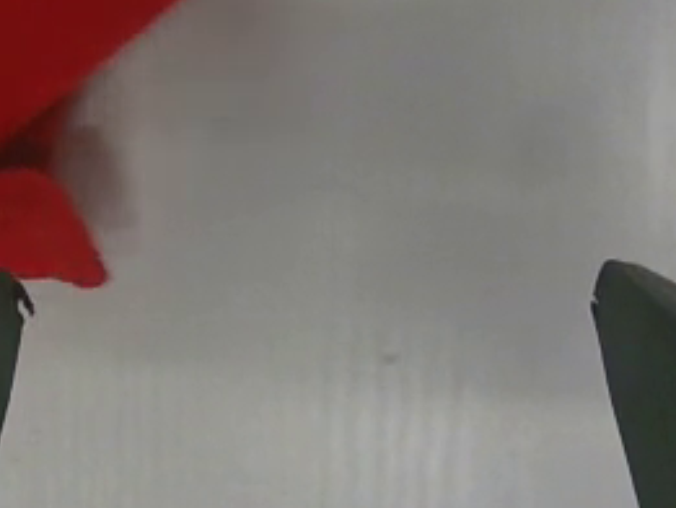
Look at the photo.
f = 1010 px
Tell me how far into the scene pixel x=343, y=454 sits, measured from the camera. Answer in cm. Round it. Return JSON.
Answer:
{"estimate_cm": 24}
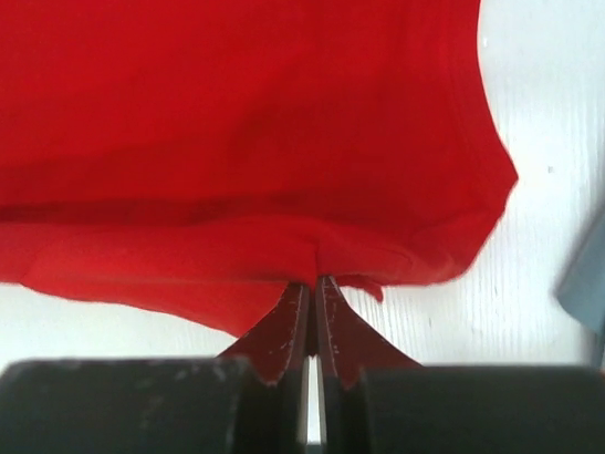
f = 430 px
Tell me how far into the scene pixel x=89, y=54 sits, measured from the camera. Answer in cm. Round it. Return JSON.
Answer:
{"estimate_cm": 28}
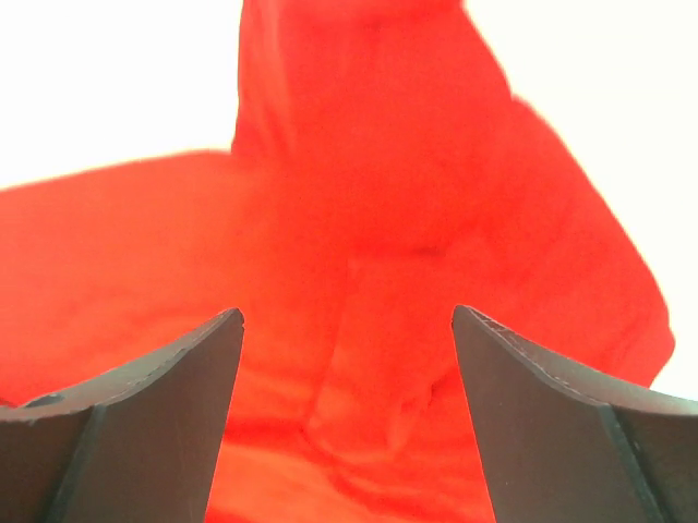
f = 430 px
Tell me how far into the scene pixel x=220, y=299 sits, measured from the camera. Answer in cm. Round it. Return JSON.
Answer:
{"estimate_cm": 32}
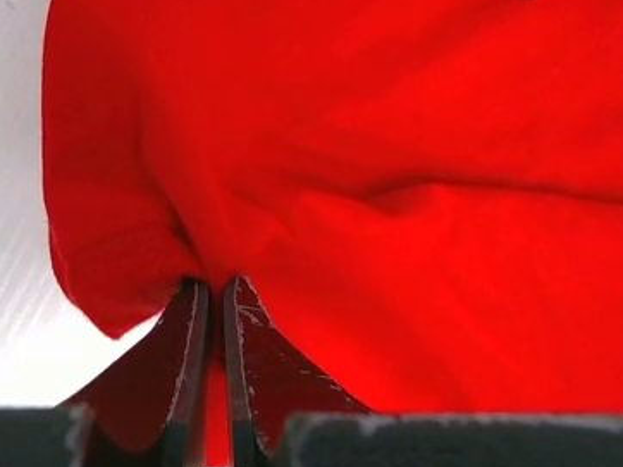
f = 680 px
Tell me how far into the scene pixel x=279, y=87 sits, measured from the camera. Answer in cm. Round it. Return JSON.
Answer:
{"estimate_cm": 20}
